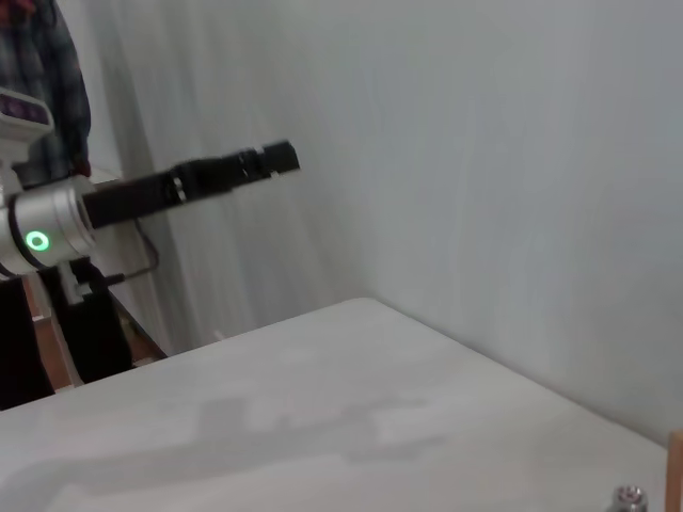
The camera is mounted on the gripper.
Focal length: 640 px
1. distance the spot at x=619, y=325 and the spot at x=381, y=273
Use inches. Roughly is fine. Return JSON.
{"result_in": 15}
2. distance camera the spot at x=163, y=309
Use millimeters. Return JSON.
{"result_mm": 2168}
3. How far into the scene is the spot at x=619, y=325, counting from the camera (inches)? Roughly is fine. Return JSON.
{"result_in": 22}
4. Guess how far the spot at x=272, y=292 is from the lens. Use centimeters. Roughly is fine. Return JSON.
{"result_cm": 126}
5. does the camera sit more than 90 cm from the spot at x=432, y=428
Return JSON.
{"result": false}
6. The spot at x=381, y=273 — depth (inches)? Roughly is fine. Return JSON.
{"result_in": 35}
